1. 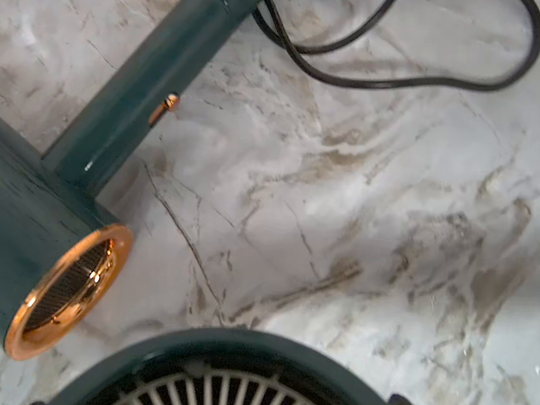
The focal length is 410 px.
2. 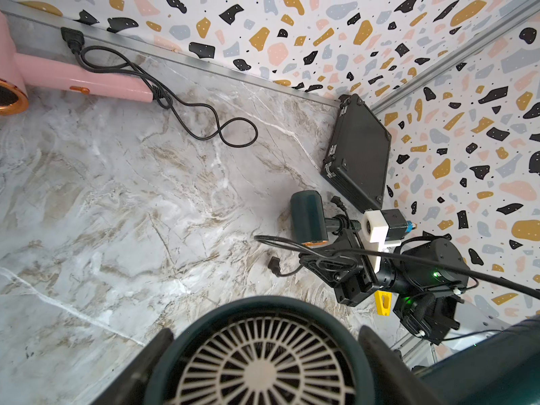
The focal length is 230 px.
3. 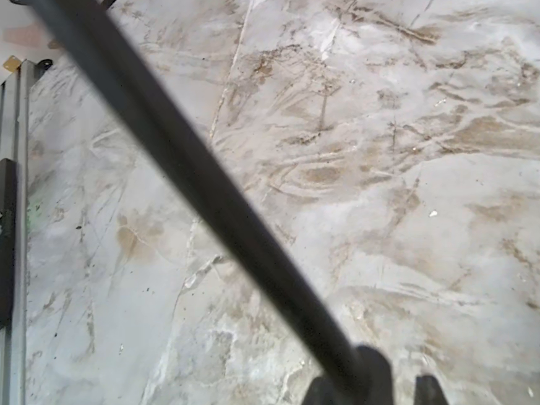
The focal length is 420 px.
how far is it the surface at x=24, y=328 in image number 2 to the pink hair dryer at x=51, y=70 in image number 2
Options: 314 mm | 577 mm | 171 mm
314 mm
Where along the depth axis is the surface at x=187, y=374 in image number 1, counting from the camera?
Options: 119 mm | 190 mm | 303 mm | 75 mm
75 mm
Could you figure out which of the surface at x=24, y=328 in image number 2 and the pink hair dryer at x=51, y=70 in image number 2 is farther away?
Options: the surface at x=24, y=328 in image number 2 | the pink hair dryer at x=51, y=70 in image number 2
the pink hair dryer at x=51, y=70 in image number 2
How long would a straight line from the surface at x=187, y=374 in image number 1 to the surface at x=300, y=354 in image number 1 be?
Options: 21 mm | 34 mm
21 mm
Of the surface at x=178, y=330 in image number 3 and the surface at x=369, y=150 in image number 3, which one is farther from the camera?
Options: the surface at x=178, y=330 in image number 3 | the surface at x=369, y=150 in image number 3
the surface at x=178, y=330 in image number 3
